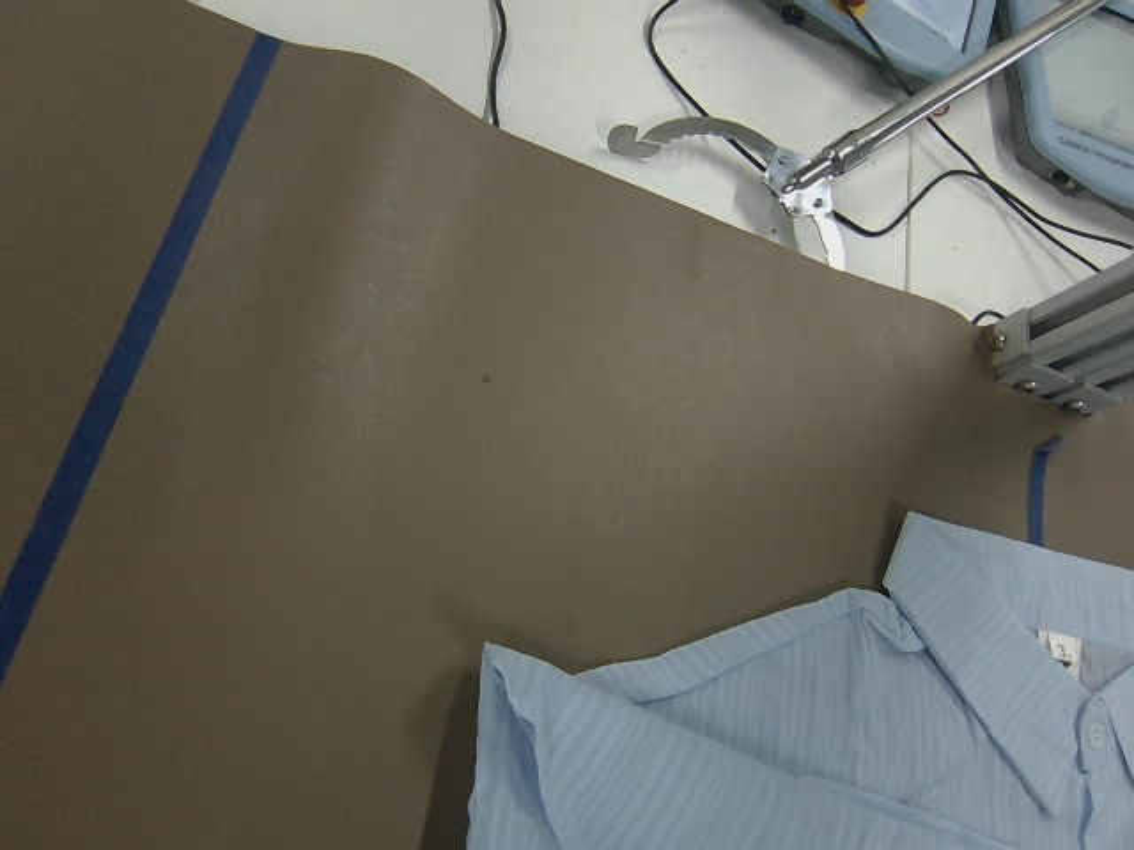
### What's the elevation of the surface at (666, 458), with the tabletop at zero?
0.0 inches

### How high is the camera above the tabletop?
11.4 inches

